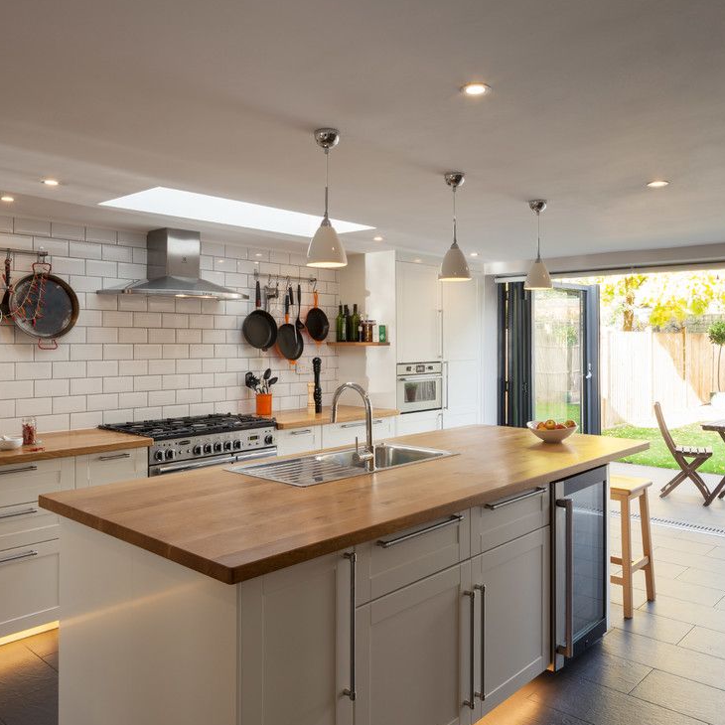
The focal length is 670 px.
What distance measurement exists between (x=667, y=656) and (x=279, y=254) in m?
3.78

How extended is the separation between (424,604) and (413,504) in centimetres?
32

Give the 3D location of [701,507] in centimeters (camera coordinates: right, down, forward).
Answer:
(300, 129, 584)

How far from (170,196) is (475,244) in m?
2.46

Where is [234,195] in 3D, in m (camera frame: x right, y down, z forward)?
(-0.68, -0.89, 3.64)

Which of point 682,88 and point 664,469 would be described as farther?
point 664,469

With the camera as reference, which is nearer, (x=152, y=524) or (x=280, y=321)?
(x=152, y=524)

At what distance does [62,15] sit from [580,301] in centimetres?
635

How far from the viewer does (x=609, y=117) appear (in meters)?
2.43

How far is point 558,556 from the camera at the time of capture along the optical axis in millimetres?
2831

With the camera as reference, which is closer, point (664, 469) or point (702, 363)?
point (664, 469)

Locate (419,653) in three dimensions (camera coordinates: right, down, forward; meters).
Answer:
(0.18, 0.93, 2.10)

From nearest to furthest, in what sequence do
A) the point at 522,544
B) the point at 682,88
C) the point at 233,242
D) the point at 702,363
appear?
1. the point at 682,88
2. the point at 522,544
3. the point at 233,242
4. the point at 702,363

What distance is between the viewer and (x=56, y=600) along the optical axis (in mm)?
3356

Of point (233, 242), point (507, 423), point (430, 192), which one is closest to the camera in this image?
point (430, 192)

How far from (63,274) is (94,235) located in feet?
1.06

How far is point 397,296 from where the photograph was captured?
5578mm

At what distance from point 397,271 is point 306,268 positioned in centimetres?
76

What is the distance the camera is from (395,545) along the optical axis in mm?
2009

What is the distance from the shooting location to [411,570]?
6.81 ft

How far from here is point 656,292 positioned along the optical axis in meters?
8.77

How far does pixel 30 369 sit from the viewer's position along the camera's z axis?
3.93 metres

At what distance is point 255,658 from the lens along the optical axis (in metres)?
1.63
